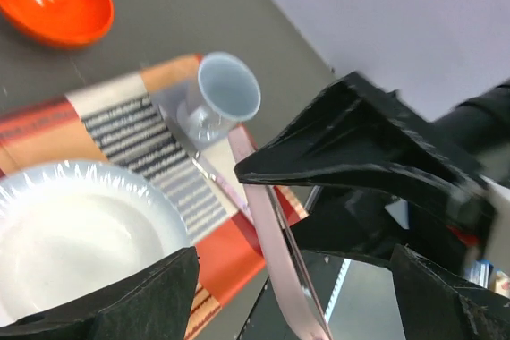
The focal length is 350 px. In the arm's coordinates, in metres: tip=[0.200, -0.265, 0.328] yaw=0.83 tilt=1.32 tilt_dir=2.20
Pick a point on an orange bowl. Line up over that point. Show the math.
Orange bowl: pixel (60, 21)
Where the gripper would land: (265, 265)
Gap right in the image ≈ -0.132 m
Gap up in the image ≈ 0.300 m
Image right, in the arm's axes = (cos(yaw), sin(yaw)) = (cos(0.83), sin(0.83)) = (0.675, 0.738)
Image up, in the arm's axes = (-sin(yaw), cos(yaw)) = (-0.738, 0.675)
Move = gap right × image right + gap up × image up = -0.132 × (0.675, 0.738) + 0.300 × (-0.738, 0.675) = (-0.310, 0.105) m
Target = tip + move = (0.200, -0.265) + (-0.310, 0.105) = (-0.110, -0.160) m
Distance to move = √((-0.310)² + 0.105²) = 0.327 m
Lined up to begin with (within 0.02 m)? 0.327 ≥ 0.02, so no
